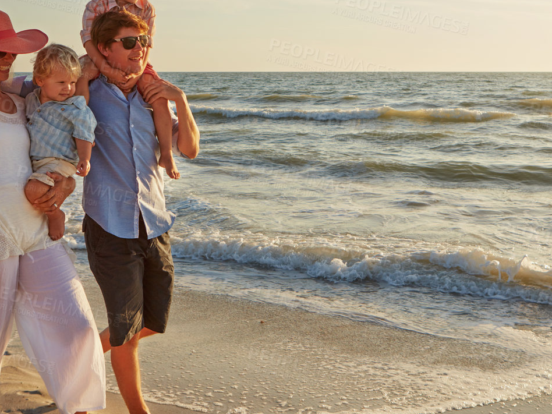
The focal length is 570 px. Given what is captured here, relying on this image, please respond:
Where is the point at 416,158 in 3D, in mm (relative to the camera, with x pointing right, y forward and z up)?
(3187, 12665, 1096)

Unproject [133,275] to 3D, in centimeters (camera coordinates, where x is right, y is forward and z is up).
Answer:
(-62, 260, -30)

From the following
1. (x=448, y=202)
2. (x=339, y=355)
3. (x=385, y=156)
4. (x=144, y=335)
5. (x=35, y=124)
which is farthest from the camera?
(x=385, y=156)

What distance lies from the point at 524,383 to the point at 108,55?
3.10 metres

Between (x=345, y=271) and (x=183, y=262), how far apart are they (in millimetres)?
1767

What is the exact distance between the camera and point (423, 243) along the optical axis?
6414 millimetres

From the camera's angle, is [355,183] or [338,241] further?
[355,183]

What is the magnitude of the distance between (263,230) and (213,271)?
127 cm

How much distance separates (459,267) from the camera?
18.5 feet

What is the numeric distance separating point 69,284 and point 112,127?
688 mm

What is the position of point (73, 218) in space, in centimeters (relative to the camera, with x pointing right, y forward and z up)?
(-271, 798, -14)

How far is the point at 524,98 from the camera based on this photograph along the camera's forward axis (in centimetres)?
2750

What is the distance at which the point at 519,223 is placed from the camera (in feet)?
24.0

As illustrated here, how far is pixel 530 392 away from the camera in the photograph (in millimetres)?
3448

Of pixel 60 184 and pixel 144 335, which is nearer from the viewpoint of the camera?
pixel 60 184

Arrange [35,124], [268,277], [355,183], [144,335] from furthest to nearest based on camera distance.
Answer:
[355,183]
[268,277]
[144,335]
[35,124]

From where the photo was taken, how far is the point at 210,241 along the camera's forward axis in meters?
6.61

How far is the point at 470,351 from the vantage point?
405 centimetres

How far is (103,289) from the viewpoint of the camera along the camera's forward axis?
8.55 ft

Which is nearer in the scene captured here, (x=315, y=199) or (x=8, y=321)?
(x=8, y=321)

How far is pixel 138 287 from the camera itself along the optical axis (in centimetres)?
266

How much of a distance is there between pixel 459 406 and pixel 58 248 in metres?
2.36

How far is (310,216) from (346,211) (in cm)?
57
